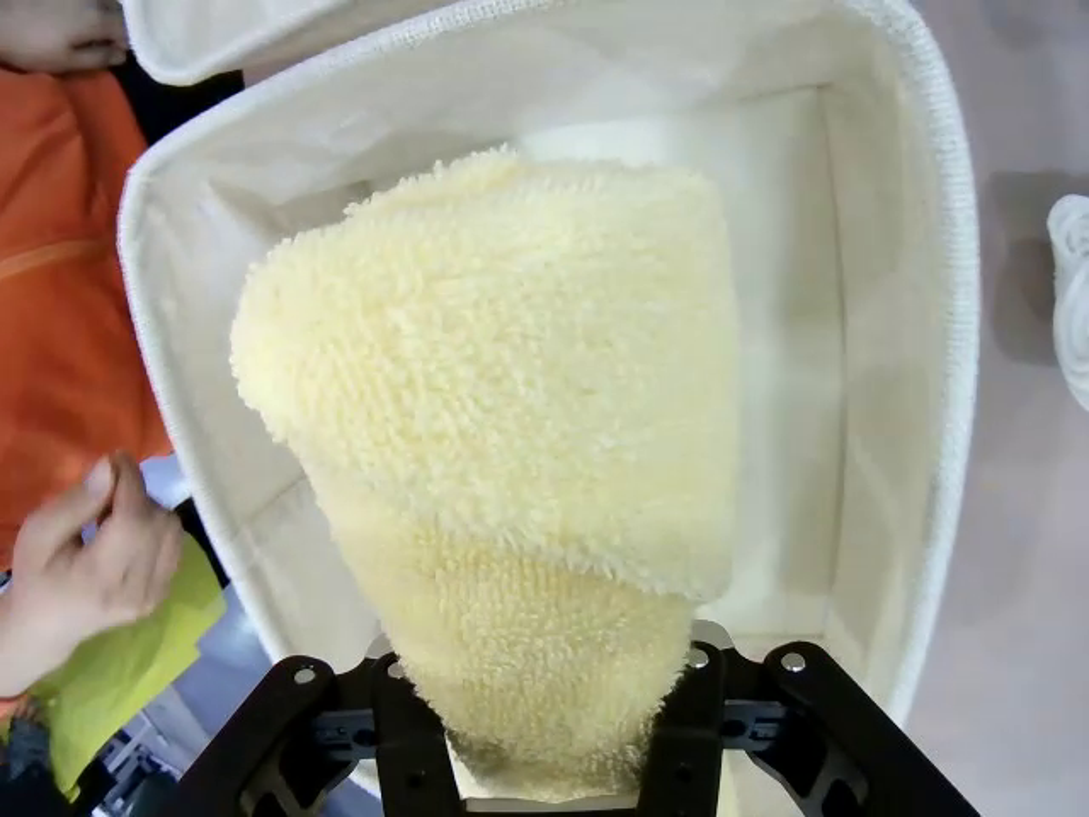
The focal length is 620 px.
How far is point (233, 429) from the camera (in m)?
0.206
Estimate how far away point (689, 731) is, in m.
0.087
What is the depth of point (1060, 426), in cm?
20.8
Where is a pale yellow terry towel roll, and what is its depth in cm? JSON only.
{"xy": [513, 392], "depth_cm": 7.1}
